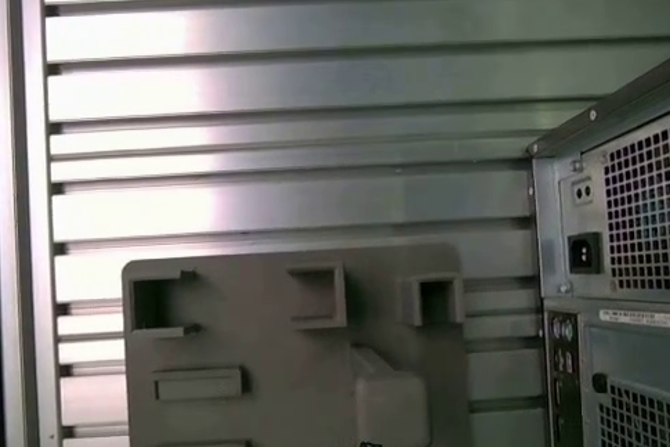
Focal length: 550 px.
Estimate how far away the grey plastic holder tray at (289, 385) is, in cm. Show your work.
Actual size ≈ 21.9 cm
Edges: (128, 406), (469, 386)
Size in pixels = sqrt((469 - 128)^2 + (406 - 386)^2) = 342 px
Distance from the camera = focal length * actual size / size in pixels = 550 * 21.9 / 342 = 35.2 cm
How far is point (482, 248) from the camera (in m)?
0.362
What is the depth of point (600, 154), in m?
0.301
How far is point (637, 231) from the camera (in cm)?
27.1
